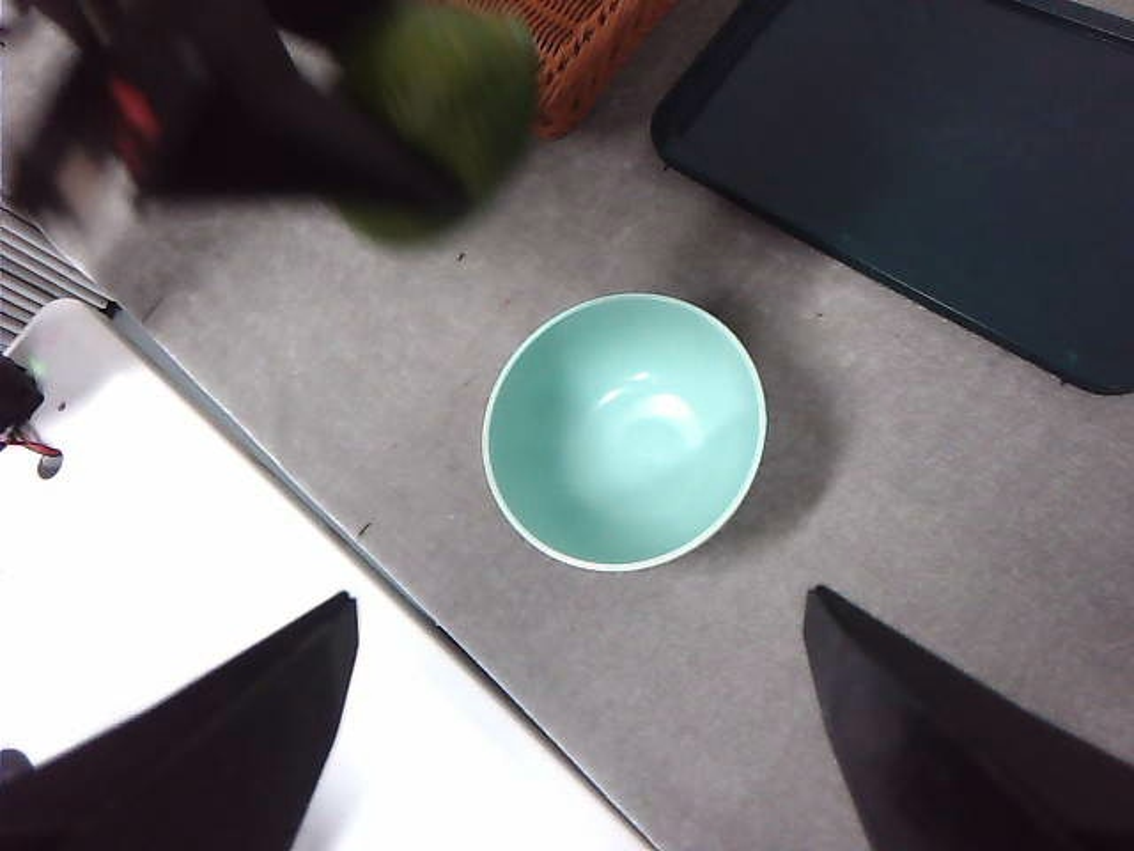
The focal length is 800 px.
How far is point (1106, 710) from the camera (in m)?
0.294
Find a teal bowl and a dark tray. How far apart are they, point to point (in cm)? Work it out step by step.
Teal bowl: at (628, 417), depth ≈ 38.0 cm
Dark tray: at (943, 142), depth ≈ 38.0 cm
Difference across the image ≈ 19.8 cm
Depth difference = 38.0 - 38.0 = 0.0 cm
Total distance = sqrt(difference across the image^2 + depth difference^2) = sqrt(19.8^2 + 0.0^2) = 19.8 cm
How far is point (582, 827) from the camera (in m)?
0.336
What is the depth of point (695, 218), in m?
0.411
